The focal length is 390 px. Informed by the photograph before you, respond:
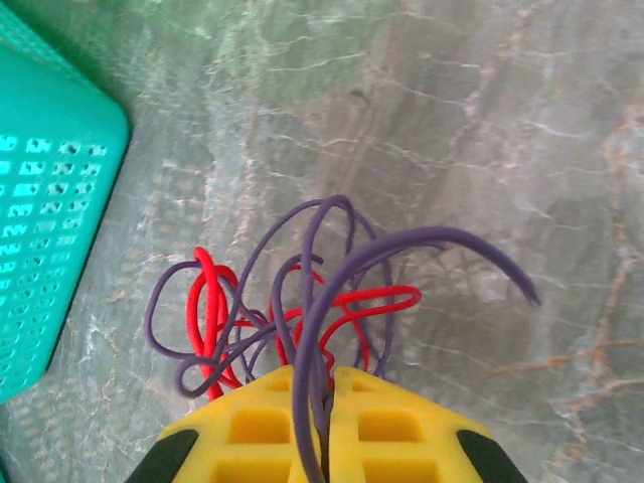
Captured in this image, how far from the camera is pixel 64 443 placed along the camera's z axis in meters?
0.25

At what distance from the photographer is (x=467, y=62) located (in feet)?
0.39

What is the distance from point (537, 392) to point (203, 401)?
13.8 centimetres

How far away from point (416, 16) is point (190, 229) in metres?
0.13

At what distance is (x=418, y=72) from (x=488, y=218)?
2.04 inches

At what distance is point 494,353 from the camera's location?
0.11 metres

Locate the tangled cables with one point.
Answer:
(291, 302)

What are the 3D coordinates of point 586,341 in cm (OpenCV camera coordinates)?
(6.8, 2.7, 10.2)

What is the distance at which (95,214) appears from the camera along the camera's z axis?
0.21 meters

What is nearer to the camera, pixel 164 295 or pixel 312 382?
pixel 312 382

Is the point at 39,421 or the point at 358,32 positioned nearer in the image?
the point at 358,32

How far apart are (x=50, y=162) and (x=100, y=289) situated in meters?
0.08

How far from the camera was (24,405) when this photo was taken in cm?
27.5

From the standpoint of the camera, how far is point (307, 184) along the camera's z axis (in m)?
0.15

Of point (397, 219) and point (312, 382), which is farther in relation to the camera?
point (397, 219)

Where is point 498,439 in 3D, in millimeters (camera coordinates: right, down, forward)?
(50, 58, 113)

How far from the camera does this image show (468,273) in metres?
0.12

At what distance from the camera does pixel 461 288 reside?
119 mm
